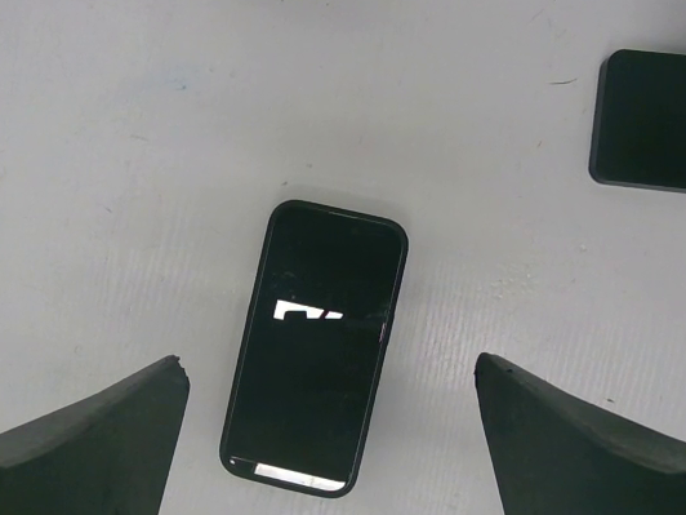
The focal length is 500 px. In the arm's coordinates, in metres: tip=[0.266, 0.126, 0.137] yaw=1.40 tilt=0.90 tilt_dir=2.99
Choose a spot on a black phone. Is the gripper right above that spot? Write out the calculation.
Black phone: pixel (315, 346)
Spot straight below the gripper: (338, 345)
Offset right in the image ≈ -0.012 m
Offset up in the image ≈ -0.001 m
Image right, in the arm's axes = (cos(yaw), sin(yaw)) = (cos(1.40), sin(1.40)) = (0.170, 0.985)
Image up, in the arm's axes = (-sin(yaw), cos(yaw)) = (-0.985, 0.170)
Move = offset right × image right + offset up × image up = -0.012 × (0.170, 0.985) + (-0.001) × (-0.985, 0.170) = (-0.001, -0.012) m
Target = tip + move = (0.266, 0.126) + (-0.001, -0.012) = (0.265, 0.114) m
Length of the move = √((-0.001)² + (-0.012)²) = 0.012 m
Lined up (within 0.02 m)? 0.012 < 0.02, so yes
